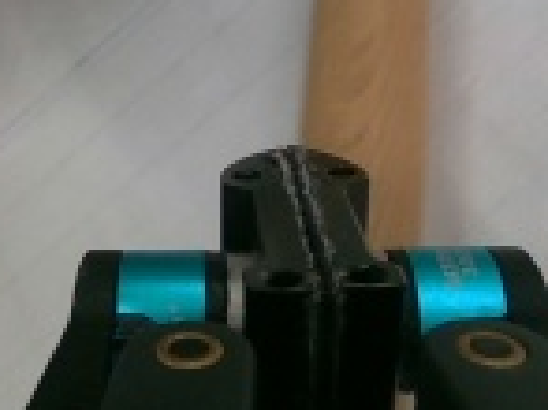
Estimate the distance between the camera and pixel (449,374).
2.6 in.
Could you estimate how far pixel (329,143) is from the camera?
5.7 in.
I'd like the distance from the camera to pixel (318,232).
3.3 in.
